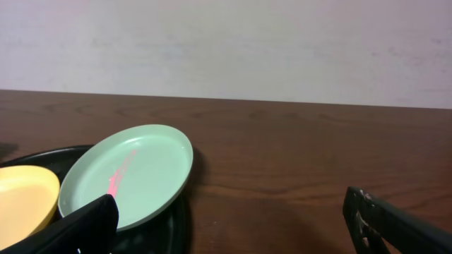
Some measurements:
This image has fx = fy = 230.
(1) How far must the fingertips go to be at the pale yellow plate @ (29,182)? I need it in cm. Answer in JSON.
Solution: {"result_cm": 37.7}
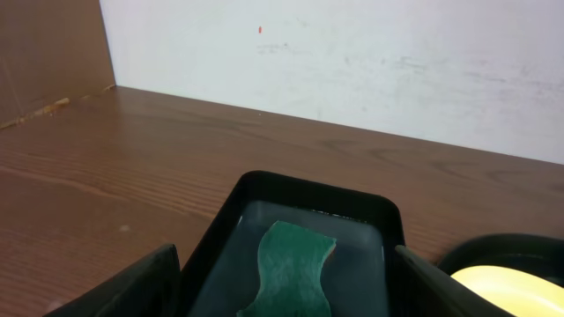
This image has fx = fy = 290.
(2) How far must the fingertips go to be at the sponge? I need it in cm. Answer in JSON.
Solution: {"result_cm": 18.2}
